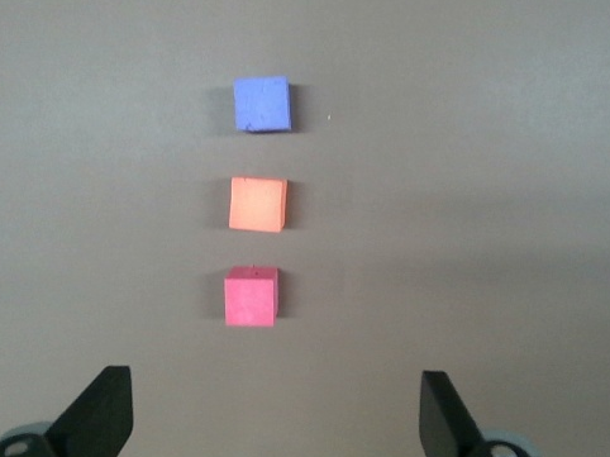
Distance of point (336,256) from the lens? Answer in inches. Say it as you would aloud.
twenty-six inches
How much distance separates the camera from point (429,239)? Answer in inches. Say it as you would aloud.
twenty-five inches
What's the spatial distance between point (336,256) and point (9,262)? Answer in inches. Say it as you would aloud.
seventeen inches
What's the range from the camera to point (160,333)? Answer in inches. Say it as you would aloud.
twenty-six inches
i need the depth for point (167,151)
Answer in inches. Say it as you would aloud.
twenty-five inches
